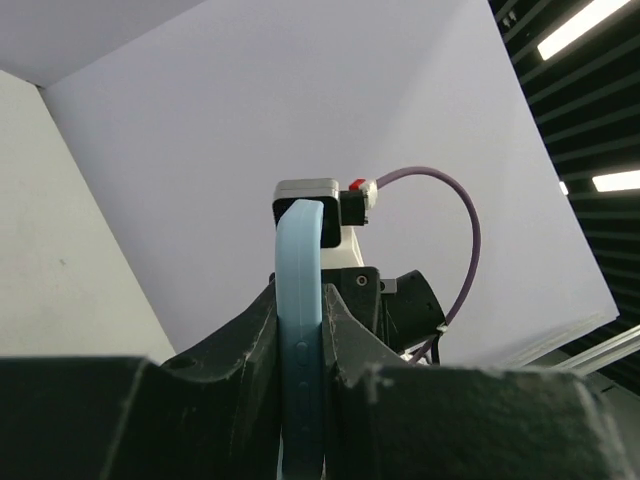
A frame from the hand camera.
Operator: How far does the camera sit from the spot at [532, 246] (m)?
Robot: 0.895
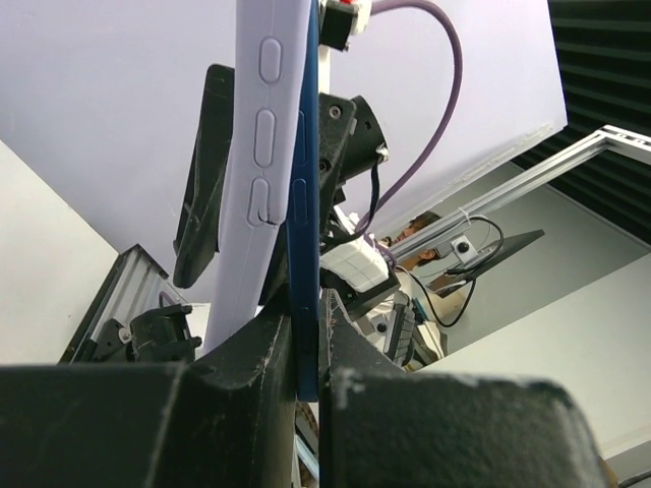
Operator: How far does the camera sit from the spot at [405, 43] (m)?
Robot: 0.725
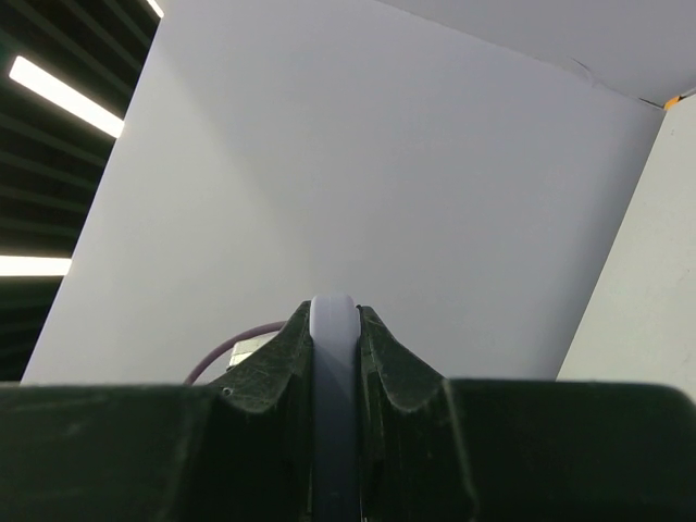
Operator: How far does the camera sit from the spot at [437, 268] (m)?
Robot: 0.799
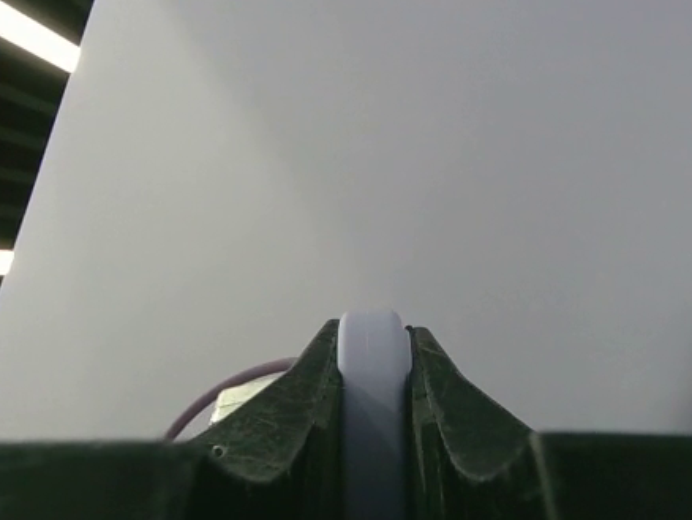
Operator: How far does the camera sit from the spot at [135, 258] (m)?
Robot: 0.840
